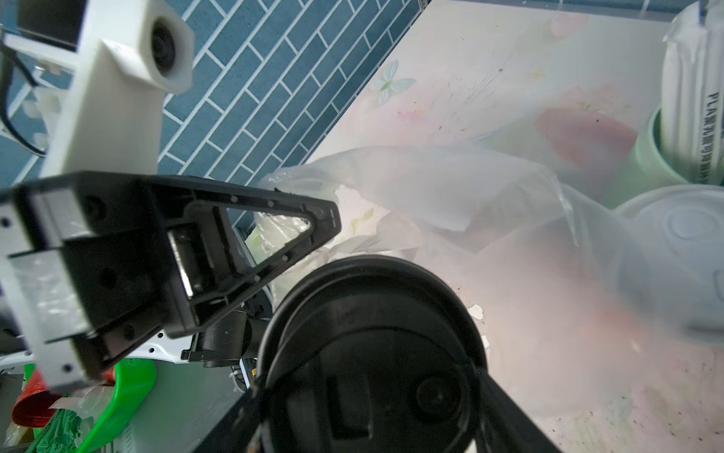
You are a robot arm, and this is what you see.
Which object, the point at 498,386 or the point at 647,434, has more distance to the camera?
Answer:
The point at 647,434
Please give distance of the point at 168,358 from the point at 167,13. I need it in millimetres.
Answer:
Approx. 374 millimetres
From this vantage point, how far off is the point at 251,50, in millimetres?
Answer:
Approx. 478 millimetres
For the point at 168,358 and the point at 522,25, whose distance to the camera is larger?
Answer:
The point at 522,25
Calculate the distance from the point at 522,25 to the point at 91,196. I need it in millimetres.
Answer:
Approx. 628 millimetres
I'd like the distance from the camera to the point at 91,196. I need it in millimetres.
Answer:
Approx. 86 millimetres
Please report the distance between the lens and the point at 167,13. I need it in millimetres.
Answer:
Approx. 103 millimetres
